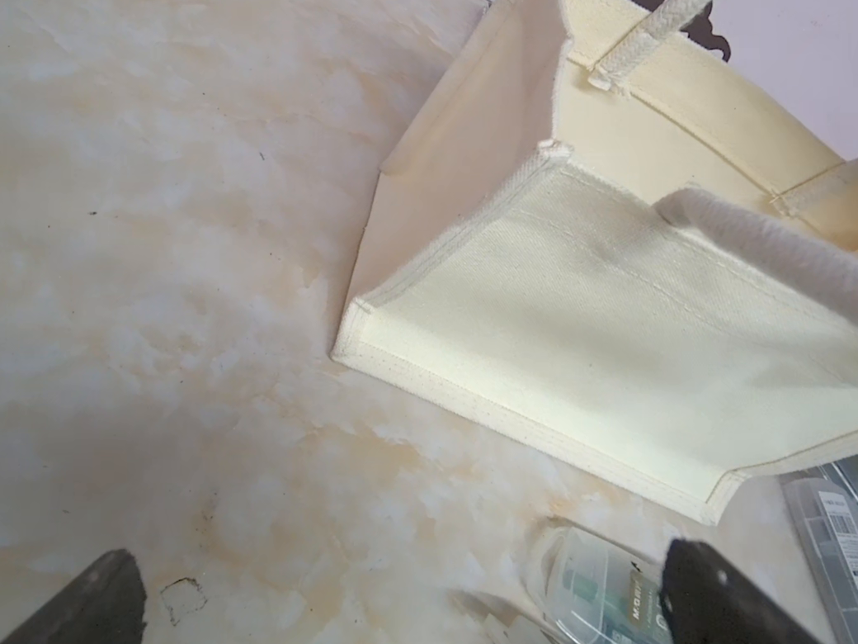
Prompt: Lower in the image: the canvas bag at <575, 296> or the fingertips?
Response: the fingertips

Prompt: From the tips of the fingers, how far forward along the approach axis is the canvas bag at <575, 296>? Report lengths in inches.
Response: 4.4 in

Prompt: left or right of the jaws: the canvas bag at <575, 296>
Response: right

